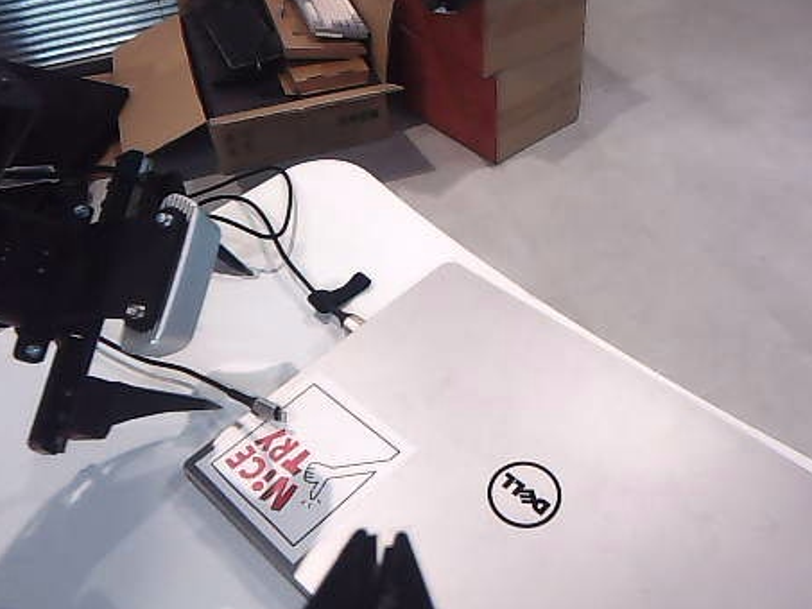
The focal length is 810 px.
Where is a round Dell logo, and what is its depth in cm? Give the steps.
Pixel: (524, 493)
Opposite edges: (488, 494), (560, 494)
Size in pixels = 560 - 488 = 72 px
Actual size ~ 3.9 cm
Distance = focal length * actual size / size in pixels = 810 * 3.9 / 72 = 43.9 cm
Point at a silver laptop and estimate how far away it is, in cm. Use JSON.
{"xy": [603, 531], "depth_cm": 42.7}
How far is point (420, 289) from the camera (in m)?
0.565
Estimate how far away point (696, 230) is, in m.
1.654
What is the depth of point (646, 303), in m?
1.507
